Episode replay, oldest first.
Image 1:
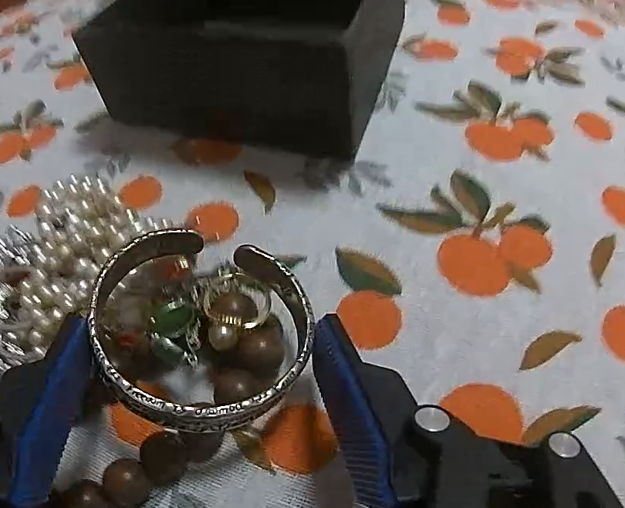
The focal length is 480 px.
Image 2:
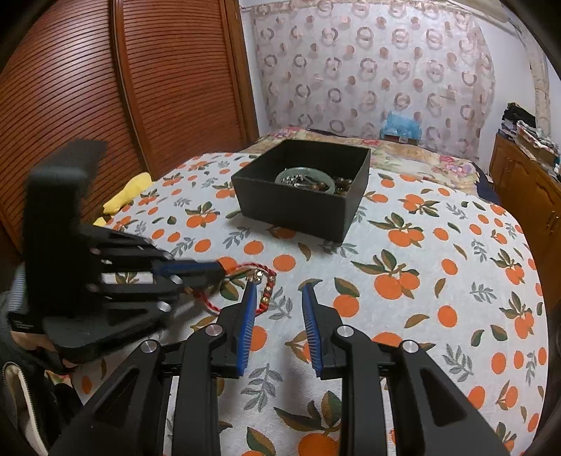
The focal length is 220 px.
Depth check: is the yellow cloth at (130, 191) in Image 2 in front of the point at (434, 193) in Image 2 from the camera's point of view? no
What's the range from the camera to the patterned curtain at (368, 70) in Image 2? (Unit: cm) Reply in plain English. The distance from the camera to the patterned curtain at (368, 70) in Image 2 comes out to 135.6 cm.
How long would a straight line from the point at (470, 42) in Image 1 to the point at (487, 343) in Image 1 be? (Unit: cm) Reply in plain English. In the real scene, the point at (470, 42) in Image 1 and the point at (487, 343) in Image 1 are separated by 17.6 cm, point to point.
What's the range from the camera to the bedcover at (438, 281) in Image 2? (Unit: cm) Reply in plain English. The bedcover at (438, 281) in Image 2 lies at roughly 15.8 cm from the camera.
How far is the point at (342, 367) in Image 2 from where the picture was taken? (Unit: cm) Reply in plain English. The camera depth at the point at (342, 367) in Image 2 is 6.4 cm.
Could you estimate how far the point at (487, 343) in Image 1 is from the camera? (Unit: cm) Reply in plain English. The distance between the lens and the point at (487, 343) in Image 1 is 14.3 cm.
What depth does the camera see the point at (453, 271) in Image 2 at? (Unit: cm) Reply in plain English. Relative to the camera, the point at (453, 271) in Image 2 sits at a depth of 16.1 cm.
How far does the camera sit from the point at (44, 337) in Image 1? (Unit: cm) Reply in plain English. The distance between the lens and the point at (44, 337) in Image 1 is 13.4 cm.
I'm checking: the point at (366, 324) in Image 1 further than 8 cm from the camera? yes
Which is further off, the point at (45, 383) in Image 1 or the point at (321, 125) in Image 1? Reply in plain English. For the point at (45, 383) in Image 1 versus the point at (321, 125) in Image 1, the deeper object is the point at (321, 125) in Image 1.
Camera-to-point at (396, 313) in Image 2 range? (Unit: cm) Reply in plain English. The distance from the camera to the point at (396, 313) in Image 2 is 14.7 cm.
